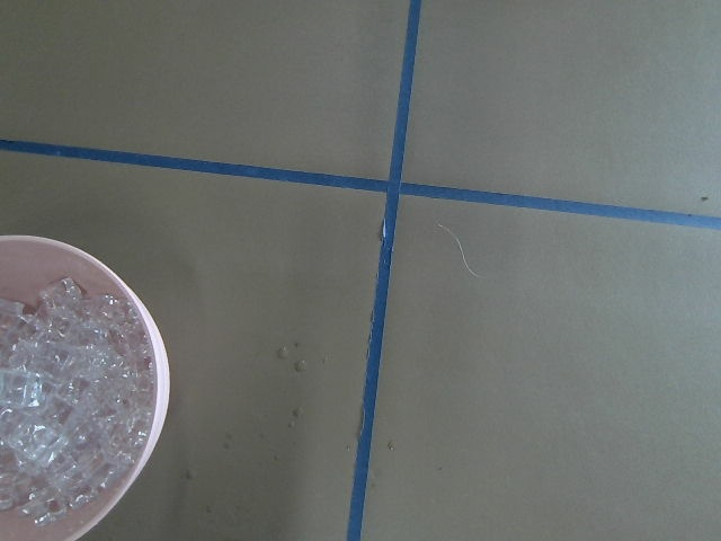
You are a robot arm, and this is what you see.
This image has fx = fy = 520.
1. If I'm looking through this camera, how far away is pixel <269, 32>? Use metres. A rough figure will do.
0.47 m
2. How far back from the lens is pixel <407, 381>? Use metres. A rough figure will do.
0.41 m
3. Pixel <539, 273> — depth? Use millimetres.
429 mm
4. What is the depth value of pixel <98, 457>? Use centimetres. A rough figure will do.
36 cm
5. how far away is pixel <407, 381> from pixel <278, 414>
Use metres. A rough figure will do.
0.10 m
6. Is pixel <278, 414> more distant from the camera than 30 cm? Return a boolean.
true
